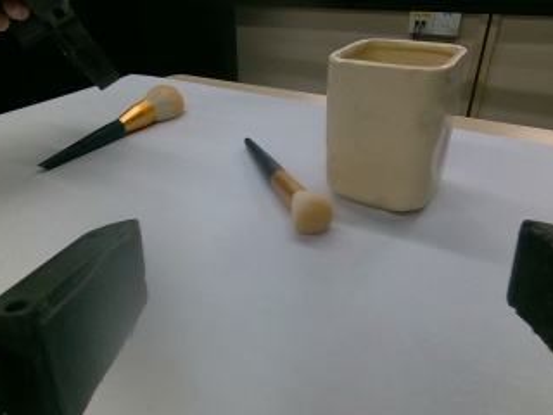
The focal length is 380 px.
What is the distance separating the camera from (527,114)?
129.8cm

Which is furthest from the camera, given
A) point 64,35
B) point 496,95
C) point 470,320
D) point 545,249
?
point 496,95

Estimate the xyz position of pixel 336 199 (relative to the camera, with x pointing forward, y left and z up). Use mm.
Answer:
(304, -49, 6)

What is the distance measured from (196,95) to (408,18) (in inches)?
43.78

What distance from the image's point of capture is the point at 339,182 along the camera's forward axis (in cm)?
29.3

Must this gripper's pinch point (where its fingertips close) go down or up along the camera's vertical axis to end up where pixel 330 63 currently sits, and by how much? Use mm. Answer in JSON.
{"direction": "up", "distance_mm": 103}

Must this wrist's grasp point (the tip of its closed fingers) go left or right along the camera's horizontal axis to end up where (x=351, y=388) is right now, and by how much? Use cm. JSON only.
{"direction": "right", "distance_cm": 2.1}

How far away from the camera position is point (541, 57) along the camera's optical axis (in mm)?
1196

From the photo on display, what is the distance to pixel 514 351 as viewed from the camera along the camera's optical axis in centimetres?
18.0

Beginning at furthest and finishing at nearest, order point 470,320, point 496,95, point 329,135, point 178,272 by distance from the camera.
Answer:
point 496,95 → point 329,135 → point 178,272 → point 470,320

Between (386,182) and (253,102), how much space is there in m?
0.300

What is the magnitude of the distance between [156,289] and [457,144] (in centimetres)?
31.8

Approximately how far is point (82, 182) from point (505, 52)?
1407 mm

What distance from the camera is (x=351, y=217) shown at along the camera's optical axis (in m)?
0.282

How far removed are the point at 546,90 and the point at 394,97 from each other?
53.15 inches

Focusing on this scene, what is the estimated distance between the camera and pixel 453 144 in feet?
1.237

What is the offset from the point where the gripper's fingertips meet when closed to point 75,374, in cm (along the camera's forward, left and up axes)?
(-4.9, 4.6, -2.1)

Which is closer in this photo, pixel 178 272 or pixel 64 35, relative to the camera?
pixel 178 272

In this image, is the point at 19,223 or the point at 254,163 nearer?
the point at 19,223

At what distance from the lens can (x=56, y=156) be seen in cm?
38.2

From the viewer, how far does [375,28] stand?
1.415m

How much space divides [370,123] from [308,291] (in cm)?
11.8

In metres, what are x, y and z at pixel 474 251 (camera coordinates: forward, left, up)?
(0.242, -0.130, -0.029)

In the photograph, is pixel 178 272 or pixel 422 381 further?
pixel 178 272

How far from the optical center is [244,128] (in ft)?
1.450

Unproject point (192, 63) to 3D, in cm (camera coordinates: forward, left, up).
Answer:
(138.3, 30.5, 52.9)

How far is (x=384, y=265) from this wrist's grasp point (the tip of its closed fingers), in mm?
140
